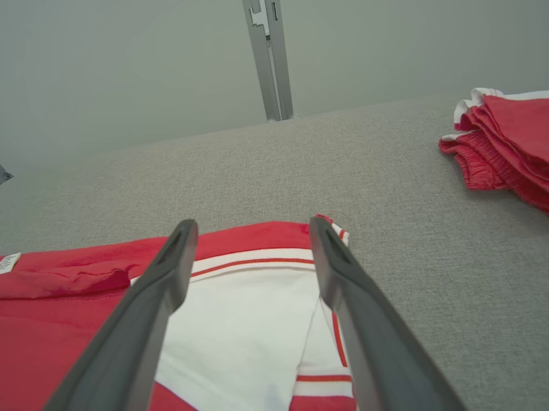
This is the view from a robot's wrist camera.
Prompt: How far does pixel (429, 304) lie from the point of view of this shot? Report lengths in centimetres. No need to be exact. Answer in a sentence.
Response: The z-distance from the camera to pixel (429, 304) is 21 cm.

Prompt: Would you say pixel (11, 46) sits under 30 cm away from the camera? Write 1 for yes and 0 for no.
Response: 0

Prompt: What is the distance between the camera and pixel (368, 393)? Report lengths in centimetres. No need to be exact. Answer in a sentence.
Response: From the lens, pixel (368, 393) is about 6 cm away.

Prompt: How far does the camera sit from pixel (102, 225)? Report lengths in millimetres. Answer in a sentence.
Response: Pixel (102, 225) is at a depth of 332 mm.

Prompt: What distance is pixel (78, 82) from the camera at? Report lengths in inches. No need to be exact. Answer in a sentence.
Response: The z-distance from the camera to pixel (78, 82) is 28 in.

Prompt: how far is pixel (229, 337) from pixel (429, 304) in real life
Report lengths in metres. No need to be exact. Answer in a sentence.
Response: Measured point to point, pixel (429, 304) and pixel (229, 337) are 0.14 m apart.

